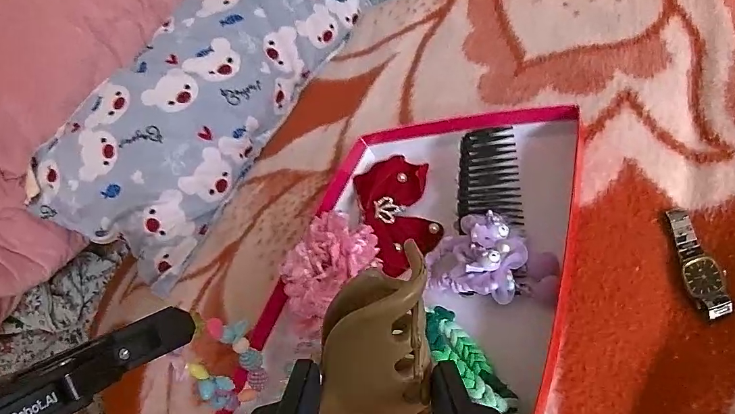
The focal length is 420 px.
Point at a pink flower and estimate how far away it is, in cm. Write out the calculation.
Position in the image: (331, 252)
Endpoints: (288, 304), (356, 229)
Size in the image = √((356 − 288)² + (304 − 229)²) = 101 px
Actual size ≈ 7.3 cm
Depth = focal length × actual size ÷ size in the image = 420 × 7.3 ÷ 101 = 30.4 cm
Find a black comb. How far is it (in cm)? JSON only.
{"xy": [489, 176], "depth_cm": 28.7}
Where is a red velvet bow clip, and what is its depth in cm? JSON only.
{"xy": [395, 182], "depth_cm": 34.7}
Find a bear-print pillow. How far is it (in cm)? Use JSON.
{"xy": [162, 142], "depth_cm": 46.2}
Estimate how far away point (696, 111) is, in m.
0.240
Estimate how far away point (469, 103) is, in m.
0.374
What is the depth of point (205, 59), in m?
0.479
